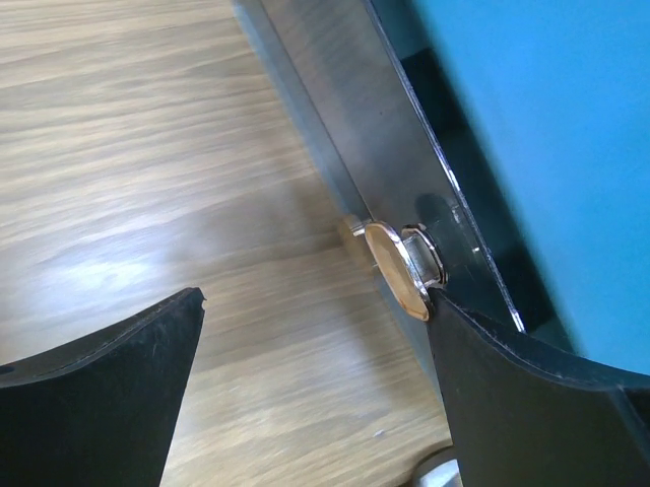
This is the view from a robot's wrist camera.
(1) Work out how far the point at x=465, y=129 is from the camera's viewpoint.
Options: 11 centimetres | 20 centimetres
Solution: 11 centimetres
(2) The point at x=380, y=249 and the point at x=505, y=145: which is further from the camera?
Options: the point at x=380, y=249 | the point at x=505, y=145
Solution: the point at x=380, y=249
(3) The point at x=603, y=98 nearer to the lens than the point at x=490, y=404?
Options: No | Yes
Solution: No
(4) how far away is the point at x=544, y=315 from the camera in this shot
Options: 12 centimetres | 21 centimetres
Solution: 12 centimetres
(5) I want to know how far the point at x=102, y=409 is from the camera.
Options: 15 centimetres | 9 centimetres
Solution: 9 centimetres
(6) What is the direct line distance between the point at x=603, y=98 and the point at x=505, y=145?
Options: 3 centimetres | 7 centimetres
Solution: 3 centimetres
